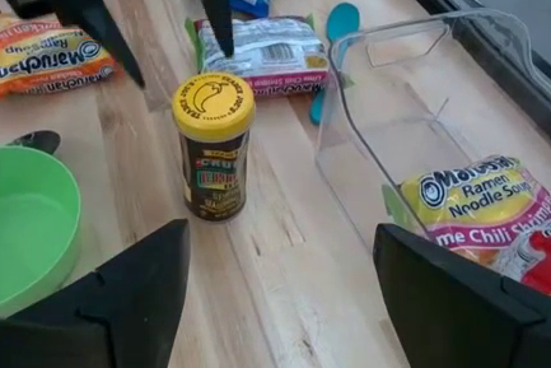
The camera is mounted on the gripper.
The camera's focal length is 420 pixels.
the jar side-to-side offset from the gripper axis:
left by 3 centimetres
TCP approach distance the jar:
14 centimetres
